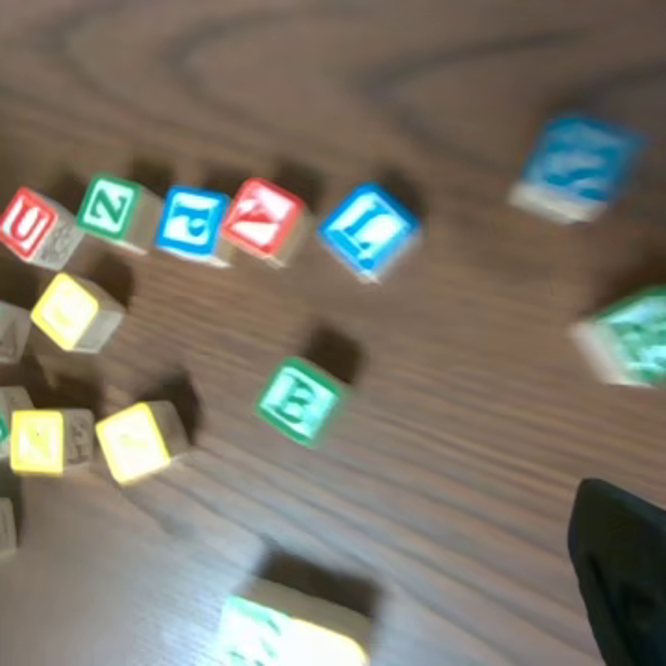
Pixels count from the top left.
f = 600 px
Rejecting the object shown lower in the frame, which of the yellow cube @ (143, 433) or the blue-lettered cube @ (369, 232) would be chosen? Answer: The blue-lettered cube
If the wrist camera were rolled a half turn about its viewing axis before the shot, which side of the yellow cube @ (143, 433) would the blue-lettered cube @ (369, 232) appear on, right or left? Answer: Left
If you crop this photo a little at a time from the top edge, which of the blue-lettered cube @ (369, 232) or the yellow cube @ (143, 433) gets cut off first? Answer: The blue-lettered cube
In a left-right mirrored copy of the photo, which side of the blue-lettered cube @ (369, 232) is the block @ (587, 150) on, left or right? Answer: Left
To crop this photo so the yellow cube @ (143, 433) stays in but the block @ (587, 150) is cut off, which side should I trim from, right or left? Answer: Right
